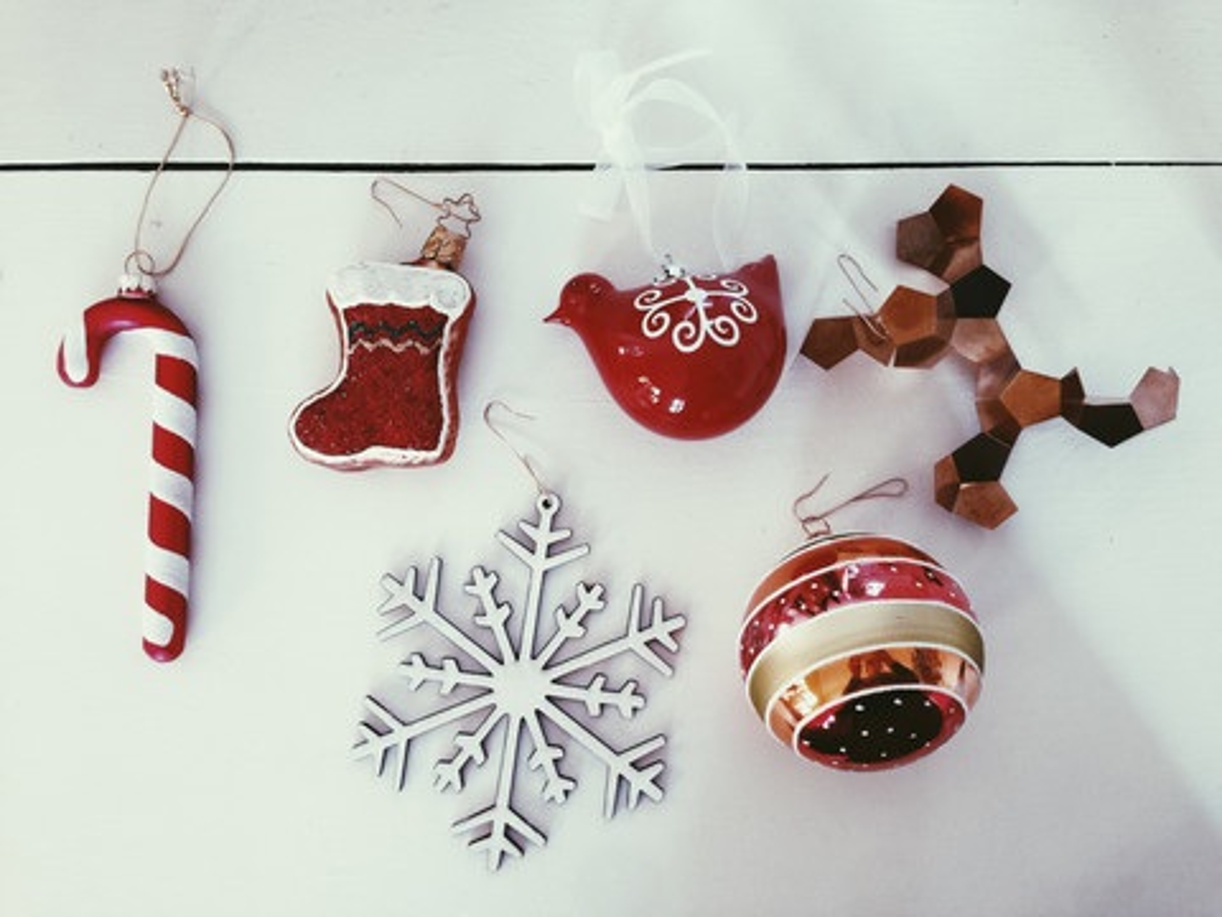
Measure the width of the snowflake ornament seen at (523, 689) from the image.
I'd say 101 millimetres.
teleop here, will the red and gold striped bauble seen at (861, 653) fit between the pads at 130 millimetres open? Yes or no?
yes
Can you tell how far the snowflake ornament seen at (523, 689) is from the camera?
Looks like 465 millimetres.
Give an estimate of the overall length of the gingerbread stocking seen at (393, 362).
85 millimetres or so.
In this image, is the copper geometric garland seen at (986, 350) narrower than 190 millimetres? Yes or no?
yes
The red and gold striped bauble seen at (861, 653) — depth?
405 millimetres from the camera.
